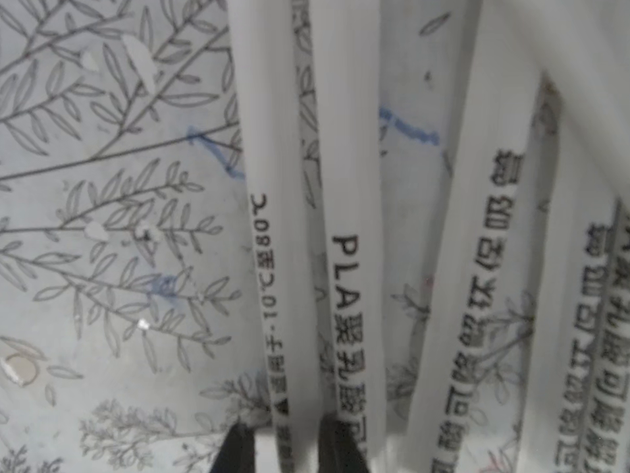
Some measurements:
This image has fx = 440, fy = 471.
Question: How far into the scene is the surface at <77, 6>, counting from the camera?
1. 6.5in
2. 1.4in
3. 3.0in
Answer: 3.

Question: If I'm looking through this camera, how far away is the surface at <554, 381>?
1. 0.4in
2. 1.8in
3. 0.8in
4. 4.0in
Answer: 4.

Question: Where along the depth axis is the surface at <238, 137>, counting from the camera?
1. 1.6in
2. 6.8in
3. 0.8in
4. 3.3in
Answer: 4.

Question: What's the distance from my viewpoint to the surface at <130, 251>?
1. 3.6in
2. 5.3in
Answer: 1.

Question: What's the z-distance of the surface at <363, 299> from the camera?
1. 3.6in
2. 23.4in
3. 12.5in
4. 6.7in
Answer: 1.

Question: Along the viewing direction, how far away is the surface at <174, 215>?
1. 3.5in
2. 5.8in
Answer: 1.

